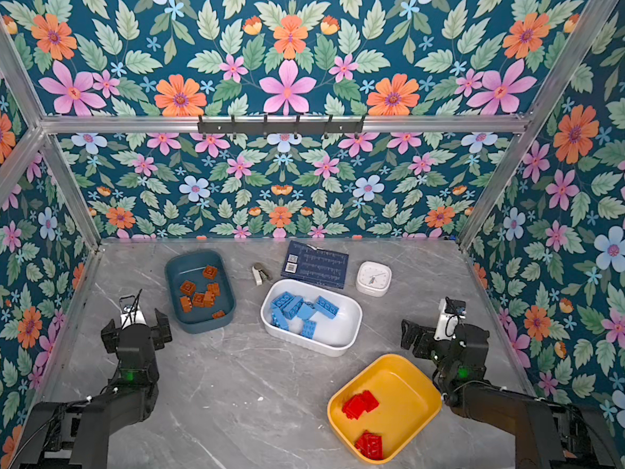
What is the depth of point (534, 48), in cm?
83.3
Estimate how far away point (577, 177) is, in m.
0.833
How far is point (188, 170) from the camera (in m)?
1.069
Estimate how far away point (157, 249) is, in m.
1.206
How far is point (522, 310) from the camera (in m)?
1.010
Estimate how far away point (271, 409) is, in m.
0.892
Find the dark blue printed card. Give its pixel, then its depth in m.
(306, 262), 1.151 m
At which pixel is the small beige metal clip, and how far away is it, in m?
(258, 270), 1.122 m
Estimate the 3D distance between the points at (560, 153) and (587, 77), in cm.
15.4
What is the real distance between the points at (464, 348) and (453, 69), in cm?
61.2
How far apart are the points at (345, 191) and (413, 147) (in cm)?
20.8
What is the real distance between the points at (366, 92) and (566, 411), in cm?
74.1
